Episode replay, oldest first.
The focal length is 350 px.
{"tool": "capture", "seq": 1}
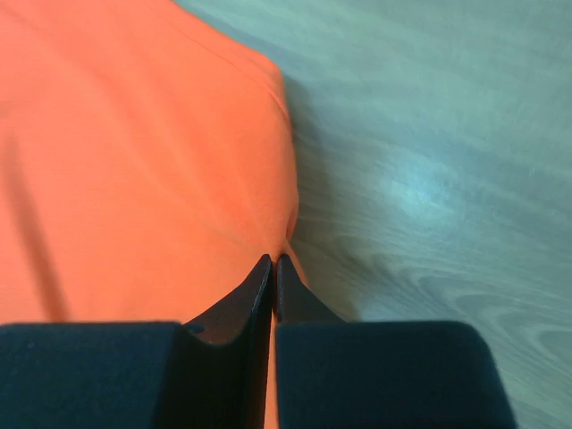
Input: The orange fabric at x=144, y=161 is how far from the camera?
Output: around 209 millimeters
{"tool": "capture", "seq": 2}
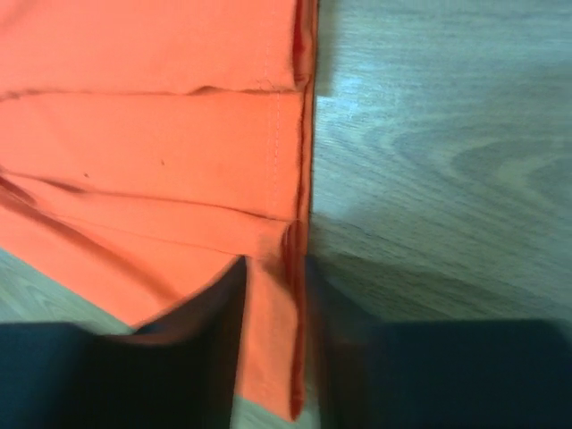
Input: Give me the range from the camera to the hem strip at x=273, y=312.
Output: around 167 millimeters
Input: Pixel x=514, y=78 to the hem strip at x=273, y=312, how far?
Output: around 132 millimeters
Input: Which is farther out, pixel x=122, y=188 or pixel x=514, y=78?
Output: pixel x=122, y=188
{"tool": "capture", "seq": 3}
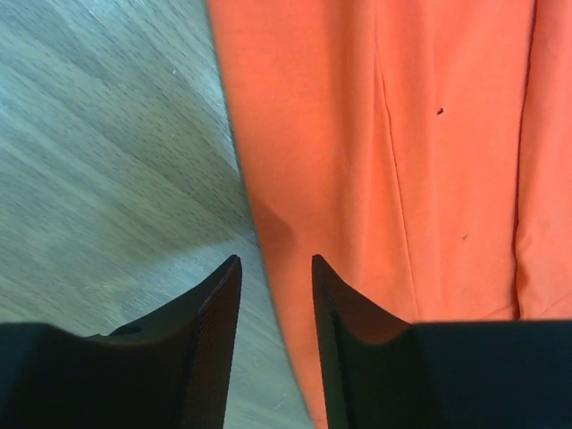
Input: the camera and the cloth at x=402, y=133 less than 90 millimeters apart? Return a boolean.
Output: false
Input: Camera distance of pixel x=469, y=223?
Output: around 211 millimeters
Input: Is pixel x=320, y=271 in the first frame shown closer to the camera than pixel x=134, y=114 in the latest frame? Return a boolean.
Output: false
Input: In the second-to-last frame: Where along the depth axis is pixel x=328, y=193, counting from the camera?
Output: around 152 millimeters
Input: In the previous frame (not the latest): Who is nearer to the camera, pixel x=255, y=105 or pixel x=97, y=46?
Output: pixel x=255, y=105
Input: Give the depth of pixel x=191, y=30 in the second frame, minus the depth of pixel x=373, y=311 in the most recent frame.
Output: 75 millimeters
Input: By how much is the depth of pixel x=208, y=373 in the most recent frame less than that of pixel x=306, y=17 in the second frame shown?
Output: 46 millimeters
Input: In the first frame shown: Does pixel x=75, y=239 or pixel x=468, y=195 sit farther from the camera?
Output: pixel x=75, y=239
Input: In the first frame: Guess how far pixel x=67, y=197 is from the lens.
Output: around 220 millimeters
